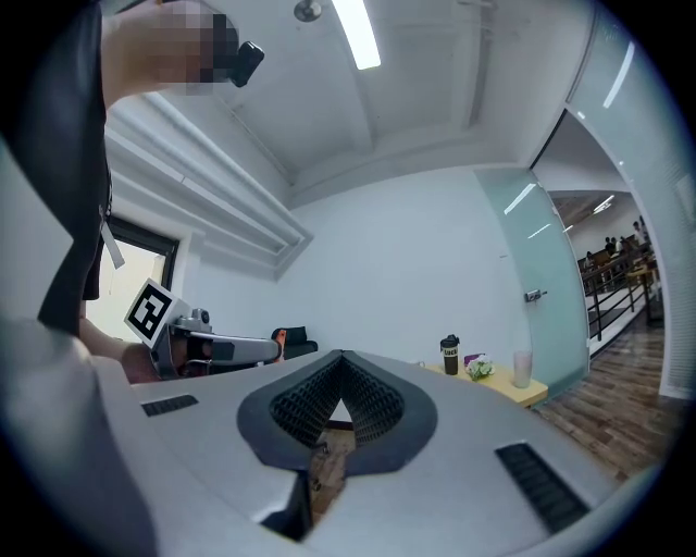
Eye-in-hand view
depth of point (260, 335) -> 146.5 cm
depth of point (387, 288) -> 143.0 cm
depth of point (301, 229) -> 162.3 cm
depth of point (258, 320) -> 148.2 cm
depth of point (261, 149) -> 167.0 cm
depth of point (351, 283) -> 154.6 cm
